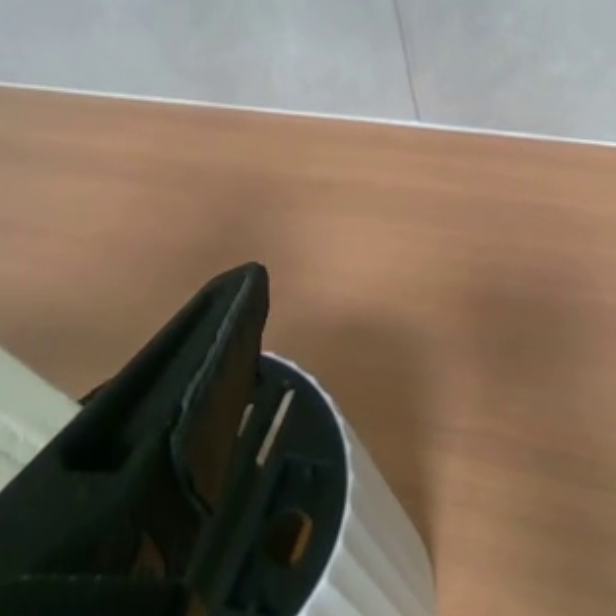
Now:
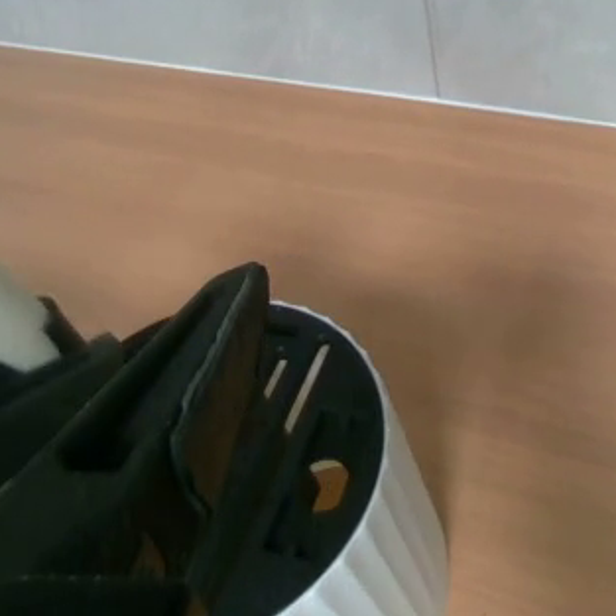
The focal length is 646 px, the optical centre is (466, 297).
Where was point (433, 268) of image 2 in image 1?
[415, 292]
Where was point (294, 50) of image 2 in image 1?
[272, 79]
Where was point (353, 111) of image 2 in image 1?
[333, 136]
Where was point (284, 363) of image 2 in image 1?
[251, 406]
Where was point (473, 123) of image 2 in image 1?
[452, 144]
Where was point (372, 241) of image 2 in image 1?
[355, 266]
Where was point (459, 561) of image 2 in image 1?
[446, 589]
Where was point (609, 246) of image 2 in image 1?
[589, 264]
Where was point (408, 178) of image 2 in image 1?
[389, 201]
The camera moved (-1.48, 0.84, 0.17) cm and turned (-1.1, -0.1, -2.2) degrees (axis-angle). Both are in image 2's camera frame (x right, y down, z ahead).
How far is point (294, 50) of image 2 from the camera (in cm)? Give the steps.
Match in image 1: (272, 79)
Lens distortion: small
Corrected for the turn = (272, 79) rotated by (1.1, 0.1, 2.2) degrees = (281, 58)
Disparity in x = 281 - 294 = -13 px
Pixels from centre = 281 - 466 = -185 px
Depth = (focal length × move right - pixels from centre × move ahead) / disparity = (646 × (-1.48) - (-185) × 0.17) / (-13) = (-956.08 - (-31.45)) / (-13) = -924.63 / (-13) = 71.1 cm
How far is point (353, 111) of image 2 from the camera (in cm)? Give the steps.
Match in image 1: (333, 136)
Lens distortion: small
Corrected for the turn = (333, 136) rotated by (1.1, 0.1, 2.2) degrees = (340, 118)
Disparity in x = 340 - 353 = -13 px
Pixels from centre = 340 - 466 = -126 px
Depth = (focal length × move right - pixels from centre × move ahead) / disparity = (646 × (-1.48) - (-126) × 0.17) / (-13) = (-956.08 - (-21.42)) / (-13) = -934.66 / (-13) = 71.9 cm
